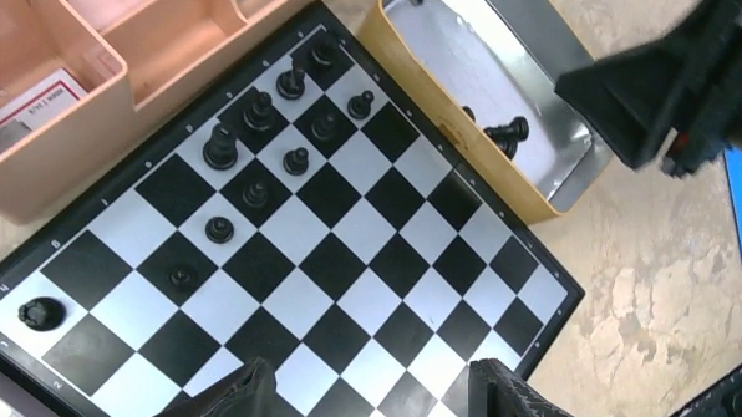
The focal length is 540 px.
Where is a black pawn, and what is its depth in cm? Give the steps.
Location: (40, 313)
Edge pixels: (25, 324), (60, 304)
Size in pixels = √((60 - 25)² + (324 - 304)²) = 40 px
True size ≈ 2.0 cm
Depth = focal length × true size / size in pixels = 540 × 2.0 / 40 = 27.0 cm
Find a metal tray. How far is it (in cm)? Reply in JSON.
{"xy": [488, 35], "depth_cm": 41.1}
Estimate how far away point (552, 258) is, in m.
0.400
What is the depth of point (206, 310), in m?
0.302
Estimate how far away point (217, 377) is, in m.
0.301
